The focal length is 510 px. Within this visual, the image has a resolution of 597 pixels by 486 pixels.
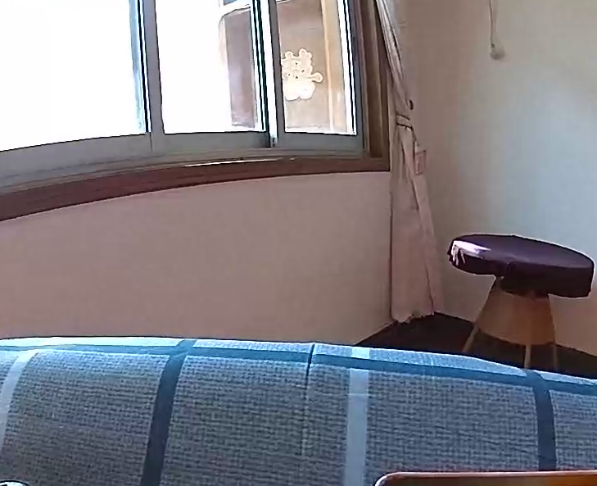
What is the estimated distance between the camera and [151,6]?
130.6 cm

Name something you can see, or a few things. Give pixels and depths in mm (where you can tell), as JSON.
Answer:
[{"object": "dark-cushioned stool", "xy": [518, 277], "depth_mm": 1775}, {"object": "brown-framed sliding window", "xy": [146, 31]}]

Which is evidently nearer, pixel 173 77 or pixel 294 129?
pixel 173 77

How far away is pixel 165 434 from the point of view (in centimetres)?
24.5

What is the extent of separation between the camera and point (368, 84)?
2199 mm

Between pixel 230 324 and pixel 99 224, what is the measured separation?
573 millimetres

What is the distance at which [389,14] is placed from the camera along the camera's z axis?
2078mm

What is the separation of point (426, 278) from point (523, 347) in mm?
641

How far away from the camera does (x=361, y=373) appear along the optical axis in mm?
264

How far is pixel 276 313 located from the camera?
1.747m

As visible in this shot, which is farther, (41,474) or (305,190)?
(305,190)

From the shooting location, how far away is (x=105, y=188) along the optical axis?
3.865 ft

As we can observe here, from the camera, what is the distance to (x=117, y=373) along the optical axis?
0.271 m

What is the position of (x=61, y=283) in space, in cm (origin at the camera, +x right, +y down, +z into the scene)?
(-55.3, 7.8, 109.4)

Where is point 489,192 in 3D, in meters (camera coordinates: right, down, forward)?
(0.936, -0.291, 2.364)

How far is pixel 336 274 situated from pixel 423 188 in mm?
644

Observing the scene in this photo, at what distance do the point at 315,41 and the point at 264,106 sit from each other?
1.663ft
